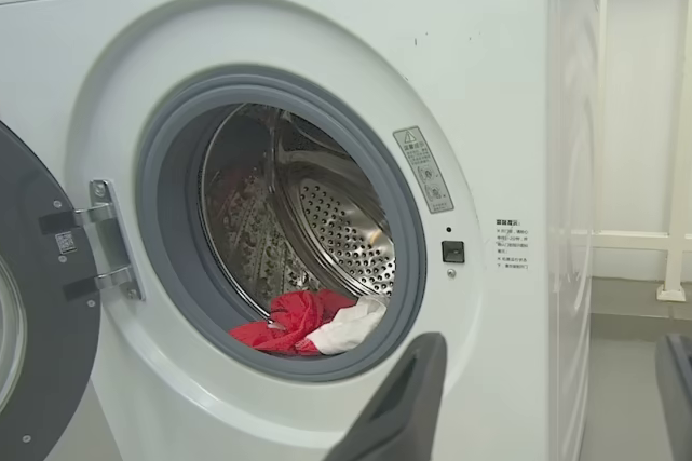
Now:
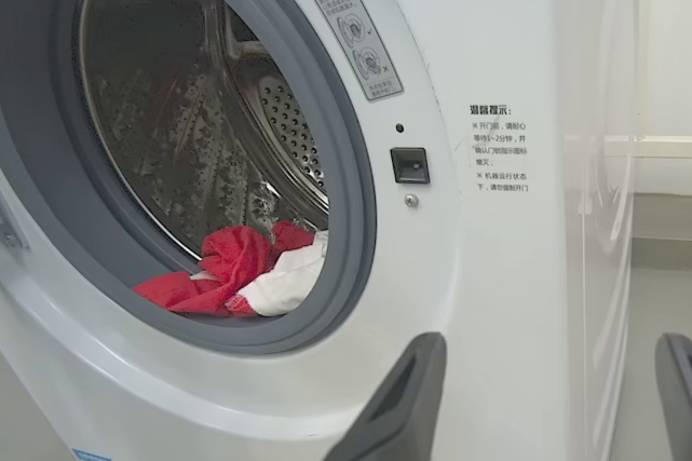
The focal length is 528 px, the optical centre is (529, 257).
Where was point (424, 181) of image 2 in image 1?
[461, 261]
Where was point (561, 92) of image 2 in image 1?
[547, 214]
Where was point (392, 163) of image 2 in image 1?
[441, 250]
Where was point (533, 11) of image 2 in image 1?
[534, 173]
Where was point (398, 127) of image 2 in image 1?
[448, 229]
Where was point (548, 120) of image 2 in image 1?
[540, 229]
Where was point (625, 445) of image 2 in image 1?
out of view
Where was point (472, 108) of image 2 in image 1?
[497, 221]
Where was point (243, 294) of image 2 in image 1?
[310, 338]
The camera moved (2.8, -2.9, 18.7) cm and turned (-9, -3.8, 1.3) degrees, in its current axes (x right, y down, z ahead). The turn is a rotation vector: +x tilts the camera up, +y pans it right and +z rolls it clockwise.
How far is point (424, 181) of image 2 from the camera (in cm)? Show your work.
Same point in image 1: (461, 261)
Lens distortion: small
Without the rotation = (461, 261) rotated by (9, 3.8, -1.3) degrees = (495, 179)
Disparity in x = 495 - 424 = 71 px
Pixels from centre = 495 - 529 = -34 px
Depth = (focal length * move right - pixels from centre * move ahead) / disparity = (528 * 2.8 - (-34) * 18.7) / 71 = (1478.4 - (-635.8)) / 71 = 2114.2 / 71 = 29.8 cm
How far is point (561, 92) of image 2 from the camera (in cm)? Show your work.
Same point in image 1: (547, 214)
Lens distortion: small
Without the rotation = (547, 214) rotated by (9, 3.8, -1.3) degrees = (581, 127)
Disparity in y = 127 - 92 = 35 px
Pixels from centre = 127 - 257 = -130 px
Depth = (focal length * move down - pixels from centre * move ahead) / disparity = (528 * (-2.9) - (-130) * 18.7) / 35 = (-1531.2 - (-2431)) / 35 = 899.8 / 35 = 25.7 cm
